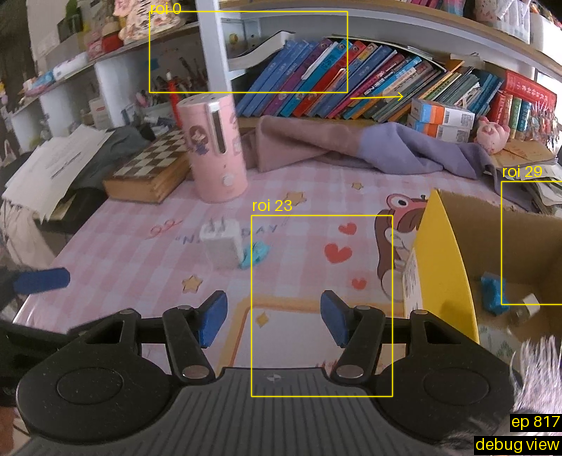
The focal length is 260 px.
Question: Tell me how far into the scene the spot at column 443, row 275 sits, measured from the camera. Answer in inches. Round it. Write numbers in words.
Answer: Six inches.

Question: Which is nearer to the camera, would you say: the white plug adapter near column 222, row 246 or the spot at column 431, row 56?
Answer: The white plug adapter near column 222, row 246.

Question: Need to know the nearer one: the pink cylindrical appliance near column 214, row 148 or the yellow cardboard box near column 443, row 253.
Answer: The yellow cardboard box.

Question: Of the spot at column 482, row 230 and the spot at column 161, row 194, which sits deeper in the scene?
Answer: The spot at column 161, row 194.

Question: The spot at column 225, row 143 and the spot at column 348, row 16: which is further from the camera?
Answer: The spot at column 348, row 16.

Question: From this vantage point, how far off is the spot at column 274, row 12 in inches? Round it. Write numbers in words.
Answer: Seventeen inches.

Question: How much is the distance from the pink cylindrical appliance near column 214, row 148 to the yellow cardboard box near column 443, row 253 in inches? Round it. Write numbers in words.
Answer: Twelve inches.

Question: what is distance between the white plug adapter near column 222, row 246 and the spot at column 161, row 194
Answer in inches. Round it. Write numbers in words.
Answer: Eight inches.

